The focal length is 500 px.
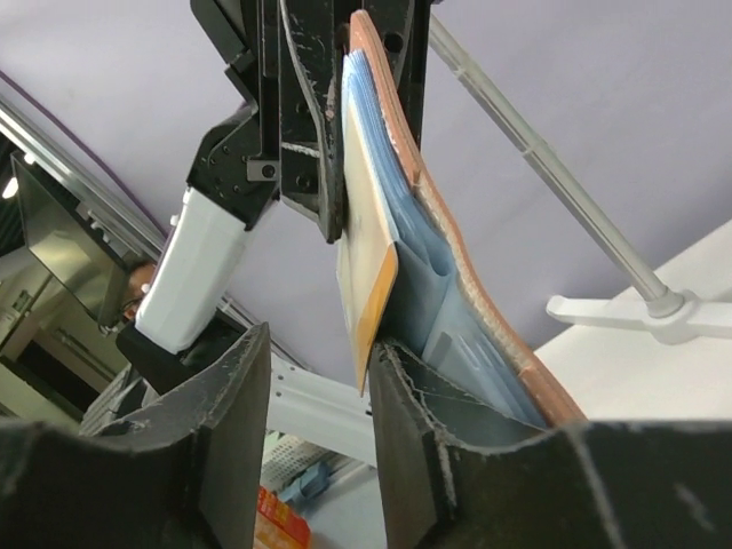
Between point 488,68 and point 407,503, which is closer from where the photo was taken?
point 407,503

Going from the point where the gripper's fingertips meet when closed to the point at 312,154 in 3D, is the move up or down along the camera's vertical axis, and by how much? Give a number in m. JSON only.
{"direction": "up", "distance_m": 0.066}

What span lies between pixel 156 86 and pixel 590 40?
21.82 inches

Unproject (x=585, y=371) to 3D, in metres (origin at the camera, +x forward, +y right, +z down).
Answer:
(0.613, 0.260, 0.116)

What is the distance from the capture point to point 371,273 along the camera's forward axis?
0.12 metres

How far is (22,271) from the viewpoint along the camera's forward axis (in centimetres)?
465.6

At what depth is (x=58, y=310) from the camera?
194.98 inches

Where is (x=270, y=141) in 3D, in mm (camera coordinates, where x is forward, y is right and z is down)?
(229, -45, -62)

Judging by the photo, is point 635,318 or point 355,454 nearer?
point 355,454

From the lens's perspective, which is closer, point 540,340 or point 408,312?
point 408,312

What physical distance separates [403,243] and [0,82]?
84.0 centimetres

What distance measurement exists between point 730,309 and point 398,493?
53.6 cm

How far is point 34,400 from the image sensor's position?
478.3 cm

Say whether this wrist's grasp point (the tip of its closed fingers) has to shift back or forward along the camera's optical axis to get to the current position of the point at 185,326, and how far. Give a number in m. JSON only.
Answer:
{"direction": "forward", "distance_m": 0.278}

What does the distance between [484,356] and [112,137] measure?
75.9 cm

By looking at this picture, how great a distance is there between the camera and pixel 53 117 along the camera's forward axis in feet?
2.30

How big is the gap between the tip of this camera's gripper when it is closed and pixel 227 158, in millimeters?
201

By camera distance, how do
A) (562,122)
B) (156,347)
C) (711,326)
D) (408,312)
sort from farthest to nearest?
(562,122) > (711,326) > (156,347) > (408,312)

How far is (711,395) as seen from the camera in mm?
473

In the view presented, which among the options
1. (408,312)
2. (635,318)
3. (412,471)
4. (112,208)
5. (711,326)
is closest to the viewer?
(412,471)

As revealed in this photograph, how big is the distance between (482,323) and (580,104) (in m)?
0.62

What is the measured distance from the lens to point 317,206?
0.649 feet

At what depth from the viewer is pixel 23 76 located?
67.8 centimetres

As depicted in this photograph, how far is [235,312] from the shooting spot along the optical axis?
77.2 centimetres

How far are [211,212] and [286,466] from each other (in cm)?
75.3

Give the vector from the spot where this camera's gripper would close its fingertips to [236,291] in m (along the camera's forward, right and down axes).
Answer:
(0.640, -0.197, 0.010)

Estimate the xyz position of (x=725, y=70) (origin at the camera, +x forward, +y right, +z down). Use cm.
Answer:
(59.0, 40.2, -23.0)
